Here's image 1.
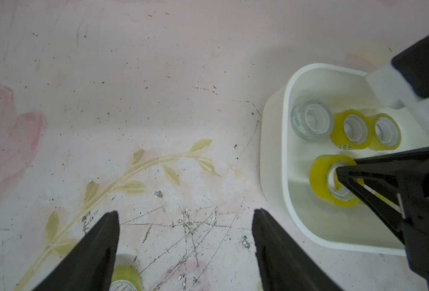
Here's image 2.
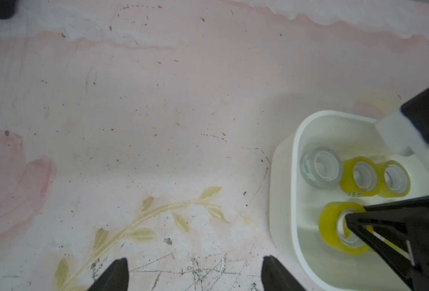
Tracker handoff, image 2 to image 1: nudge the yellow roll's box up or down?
Up
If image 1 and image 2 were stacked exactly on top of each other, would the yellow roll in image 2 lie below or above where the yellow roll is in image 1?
Below
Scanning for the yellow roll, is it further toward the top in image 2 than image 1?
No
